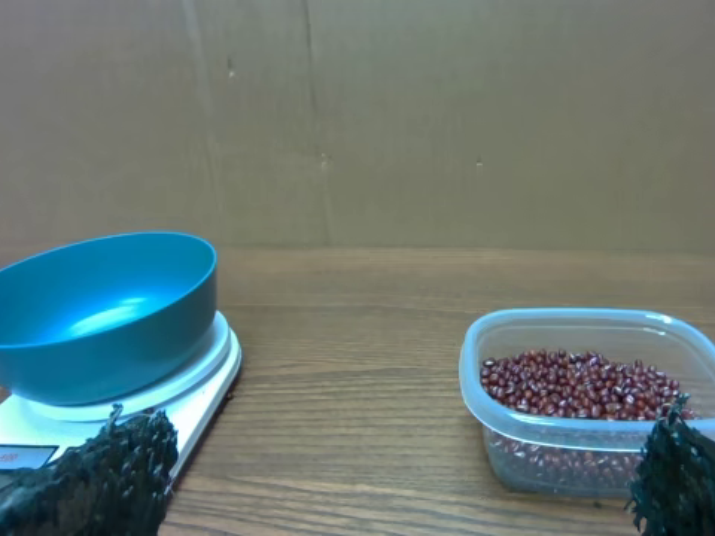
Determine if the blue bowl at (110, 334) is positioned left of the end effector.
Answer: yes
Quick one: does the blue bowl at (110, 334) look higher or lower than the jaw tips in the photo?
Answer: higher
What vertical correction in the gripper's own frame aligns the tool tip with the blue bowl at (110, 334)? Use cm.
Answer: down 8.5 centimetres
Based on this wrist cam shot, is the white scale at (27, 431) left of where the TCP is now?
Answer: yes
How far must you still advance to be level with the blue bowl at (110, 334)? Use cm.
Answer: 17.1 centimetres
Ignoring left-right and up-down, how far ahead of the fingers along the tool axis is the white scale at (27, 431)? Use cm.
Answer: 17.2 centimetres
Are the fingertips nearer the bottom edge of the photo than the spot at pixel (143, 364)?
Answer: yes
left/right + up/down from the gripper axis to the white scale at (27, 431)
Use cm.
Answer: left 25.9 centimetres, down 16.2 centimetres
